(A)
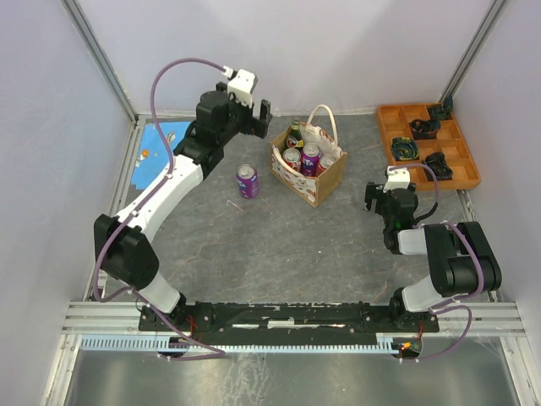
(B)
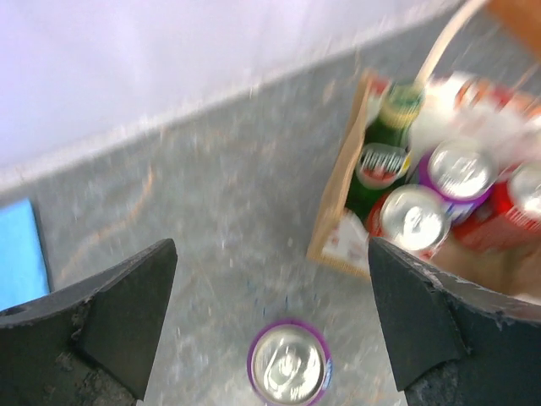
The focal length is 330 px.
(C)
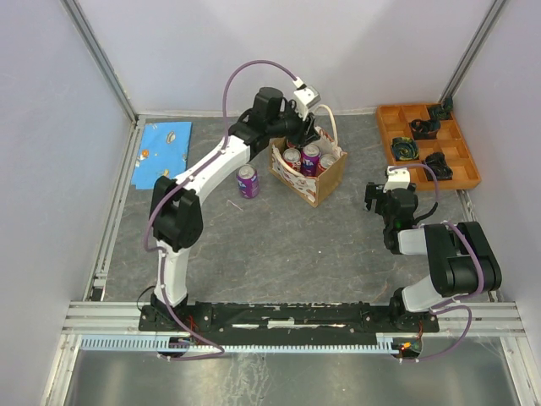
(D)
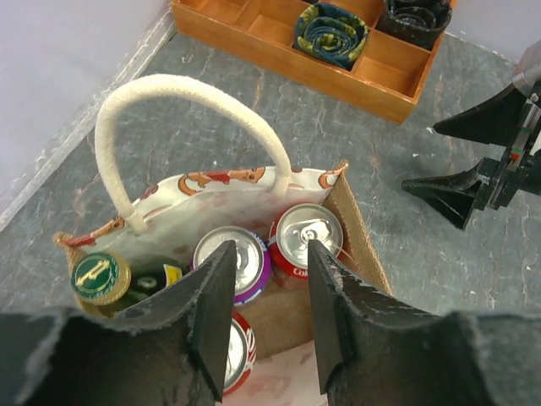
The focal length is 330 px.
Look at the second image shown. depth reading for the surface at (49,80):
34.7 centimeters
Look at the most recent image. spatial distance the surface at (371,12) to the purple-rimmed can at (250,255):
42.4 centimeters
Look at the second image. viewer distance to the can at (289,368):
23.7 centimeters
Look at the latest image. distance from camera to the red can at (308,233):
26.6 centimeters
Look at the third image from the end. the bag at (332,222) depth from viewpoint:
24.9 centimeters
